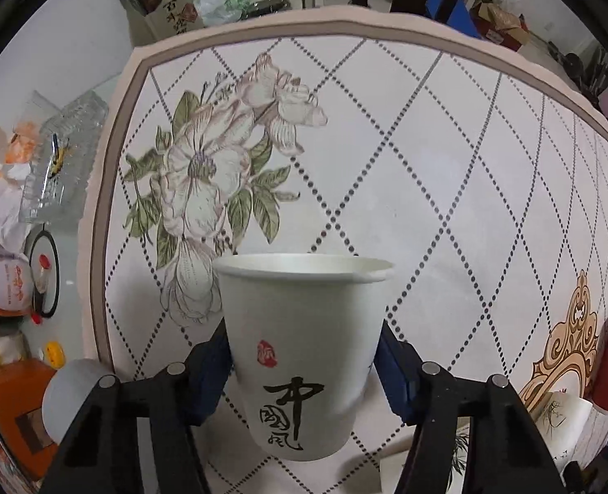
**How much more remote from the camera is the point at [240, 118] than the point at [288, 326]?
(A) 1.7 cm (B) 16.8 cm (C) 3.7 cm (D) 7.9 cm**
D

**How much more remote from the camera is the patterned cloth @ [443, 179] than the point at [254, 425]?
(A) 9.2 cm (B) 5.0 cm (C) 31.0 cm (D) 16.9 cm**
B

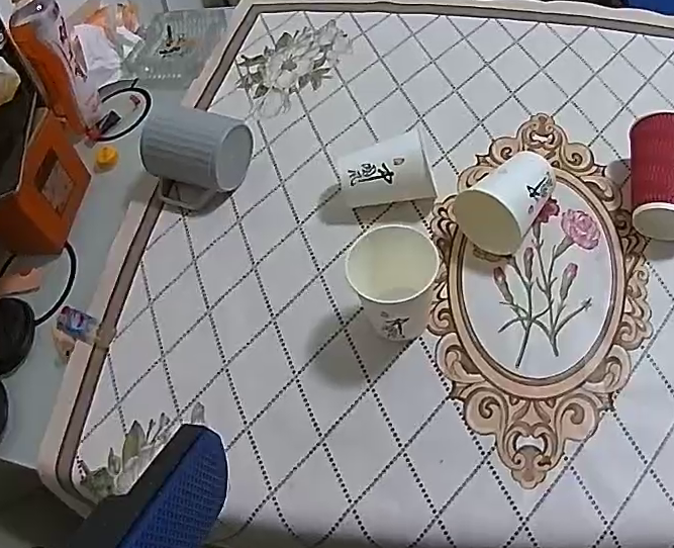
**How much more remote from the camera is the point at [2, 411] than the point at [328, 510]?
(A) 9.3 cm (B) 4.7 cm**
A

